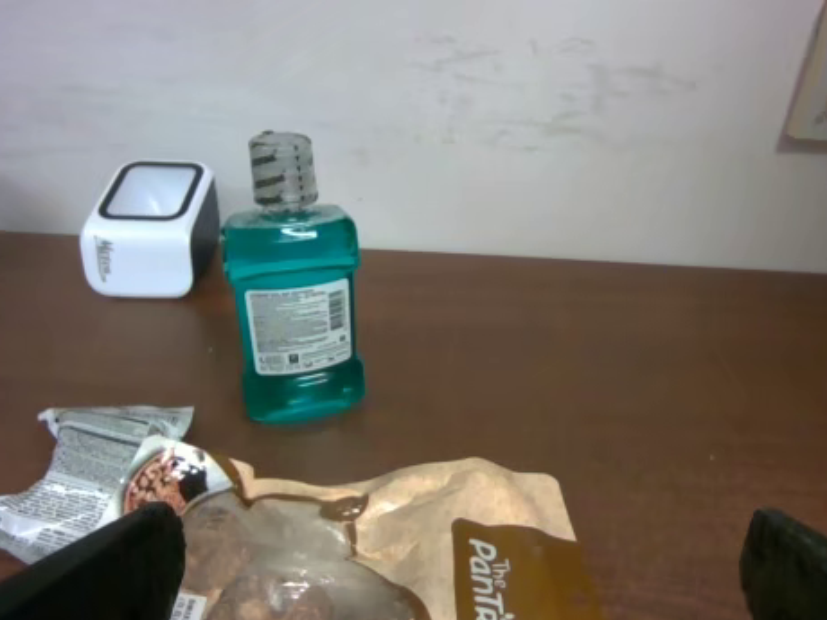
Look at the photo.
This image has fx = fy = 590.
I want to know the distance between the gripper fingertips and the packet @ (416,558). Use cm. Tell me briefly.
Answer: Estimated at 16.8 cm.
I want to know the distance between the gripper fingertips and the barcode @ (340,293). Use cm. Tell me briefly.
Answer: Estimated at 26.5 cm.
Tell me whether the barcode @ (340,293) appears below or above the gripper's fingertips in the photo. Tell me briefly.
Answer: In the photo, the barcode @ (340,293) is above the gripper's fingertips.
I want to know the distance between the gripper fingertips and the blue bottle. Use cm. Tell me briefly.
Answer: Estimated at 25.3 cm.
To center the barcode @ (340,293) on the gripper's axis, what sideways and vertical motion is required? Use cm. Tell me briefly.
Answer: Go 7.3 cm left and 5.7 cm down.
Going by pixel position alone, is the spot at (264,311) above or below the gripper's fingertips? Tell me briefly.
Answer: The spot at (264,311) appears above the gripper's fingertips in the picture.
